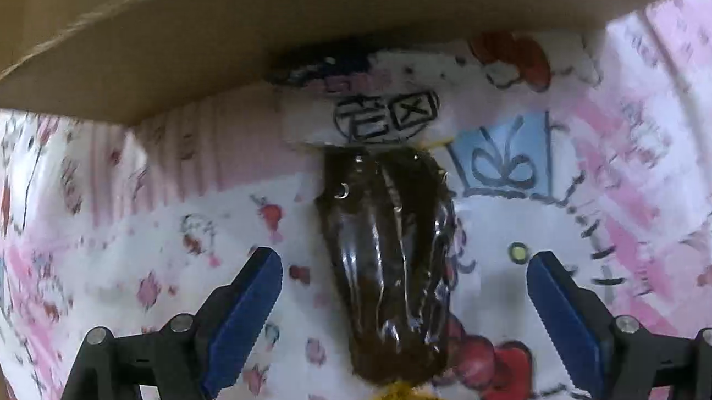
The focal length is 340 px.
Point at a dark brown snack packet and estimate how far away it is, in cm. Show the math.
Pixel: (384, 207)
Edges: (332, 266), (445, 266)
Size in pixels = 445 − 332 = 113 px
Physical size ≈ 3.9 cm
Distance from the camera = focal length × physical size ÷ size in pixels = 340 × 3.9 ÷ 113 = 11.7 cm
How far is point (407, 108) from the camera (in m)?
0.139
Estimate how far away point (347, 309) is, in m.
0.103
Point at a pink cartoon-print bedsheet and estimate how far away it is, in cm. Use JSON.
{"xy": [653, 167], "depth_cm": 14.0}
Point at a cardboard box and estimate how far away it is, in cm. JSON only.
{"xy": [210, 51], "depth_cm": 8.5}
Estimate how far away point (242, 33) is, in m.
0.081
